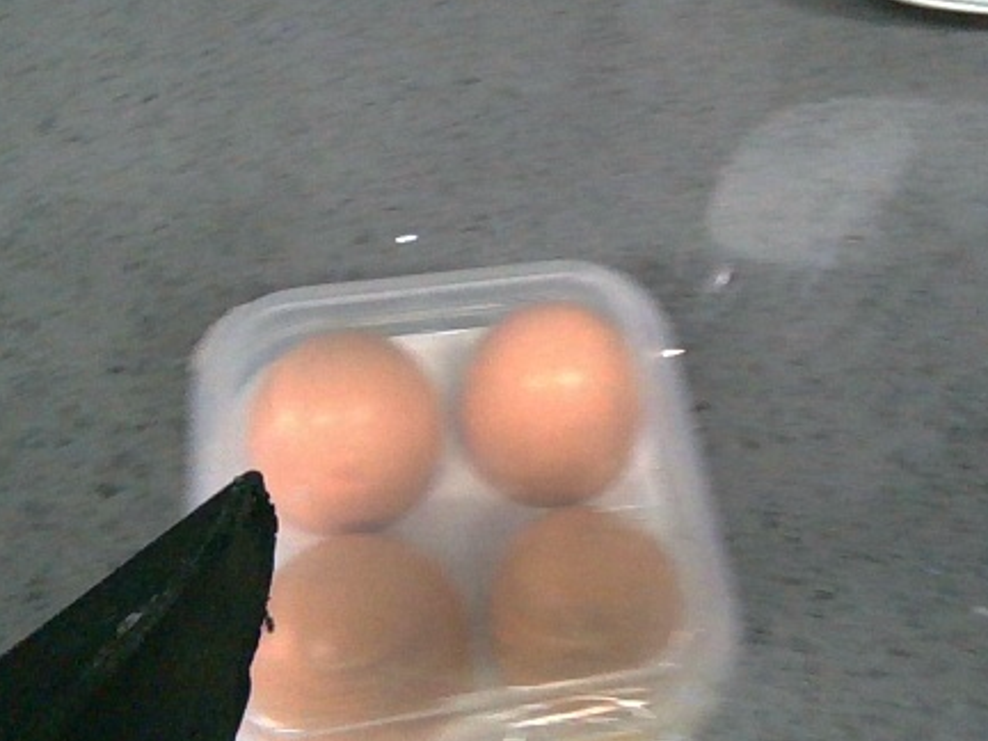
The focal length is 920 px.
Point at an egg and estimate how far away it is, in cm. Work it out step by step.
Location: (344, 410)
Opposite edges: (345, 332), (345, 531)
Span in pixels = 531 - 332 = 199 px
Physical span ≈ 3.9 cm
Depth = focal length · physical span / span in pixels = 920 · 3.9 / 199 = 18.0 cm
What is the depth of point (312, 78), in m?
0.30
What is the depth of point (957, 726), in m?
0.22
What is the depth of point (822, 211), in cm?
29.6
